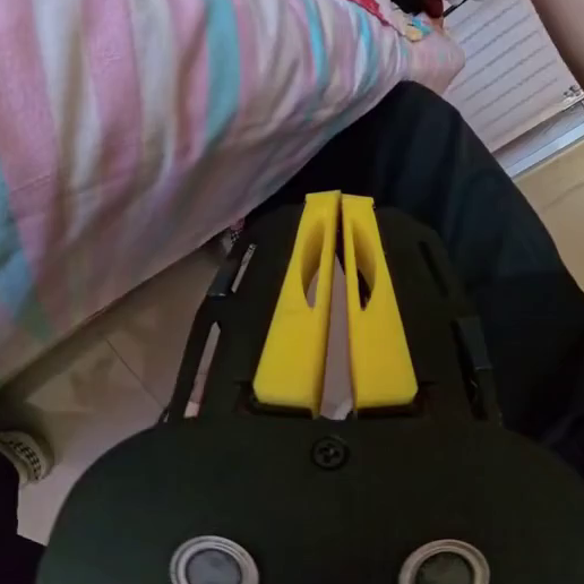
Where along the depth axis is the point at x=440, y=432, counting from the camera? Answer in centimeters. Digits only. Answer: 5.5
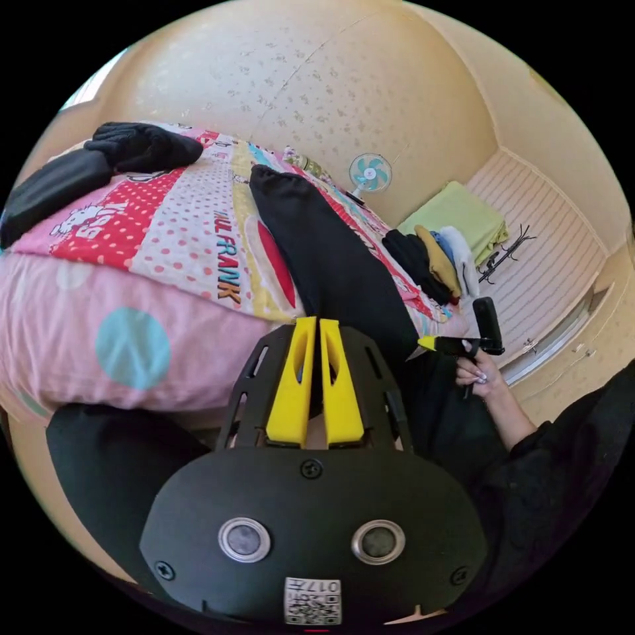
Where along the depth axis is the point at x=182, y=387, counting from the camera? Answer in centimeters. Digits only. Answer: 15.4
